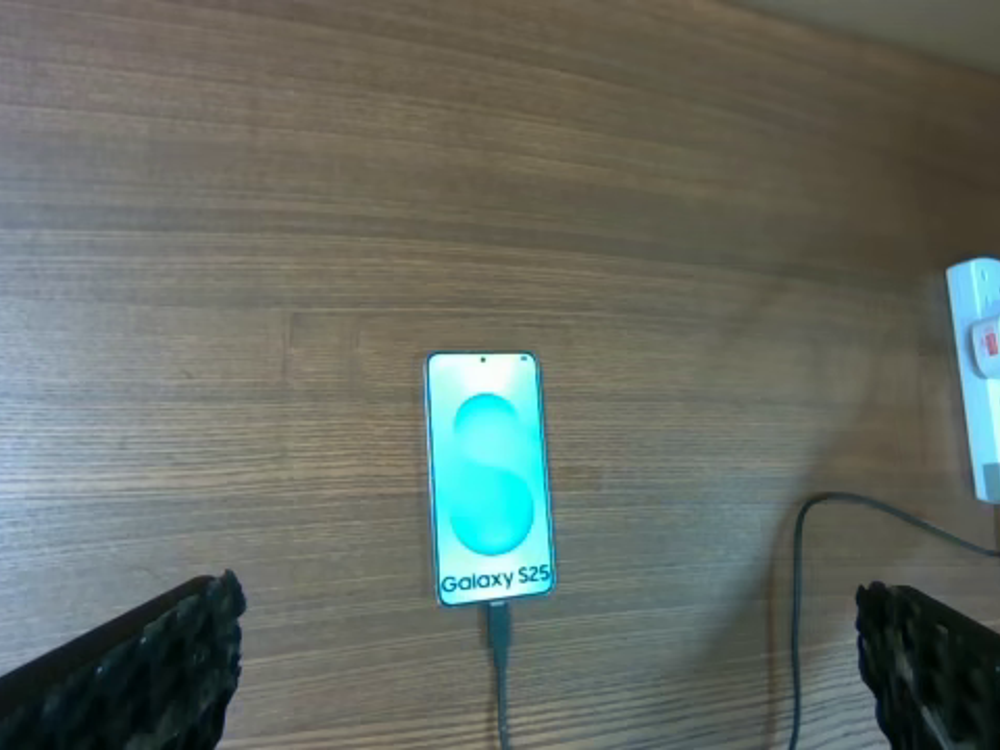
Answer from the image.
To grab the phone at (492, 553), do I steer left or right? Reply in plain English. Looks like left.
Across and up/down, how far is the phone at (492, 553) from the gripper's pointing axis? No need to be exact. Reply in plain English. The gripper should go 4 centimeters to the left and 19 centimeters down.
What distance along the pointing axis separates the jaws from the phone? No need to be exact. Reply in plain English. 23 centimeters more.
